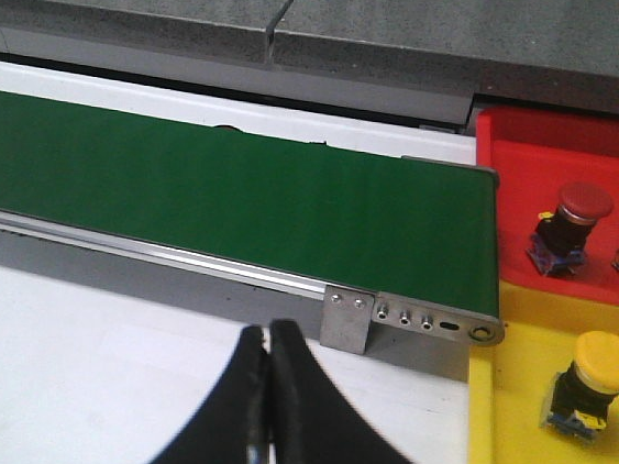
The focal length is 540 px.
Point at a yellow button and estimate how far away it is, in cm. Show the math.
Position in the image: (595, 346)
Edge pixels: (596, 331), (596, 390)
Apparent size = 390 - 331 = 59 px
Actual size: about 3.5 cm
Distance from the camera = focal length * actual size / apparent size = 540 * 3.5 / 59 = 32.0 cm
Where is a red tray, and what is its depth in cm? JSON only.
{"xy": [539, 151], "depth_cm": 57.2}
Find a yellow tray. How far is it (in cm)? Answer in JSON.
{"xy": [517, 456], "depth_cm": 34.2}
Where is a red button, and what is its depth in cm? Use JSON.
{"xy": [586, 200], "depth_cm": 40.2}
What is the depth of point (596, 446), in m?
0.346
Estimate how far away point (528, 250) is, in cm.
45.9
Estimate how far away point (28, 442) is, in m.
0.355
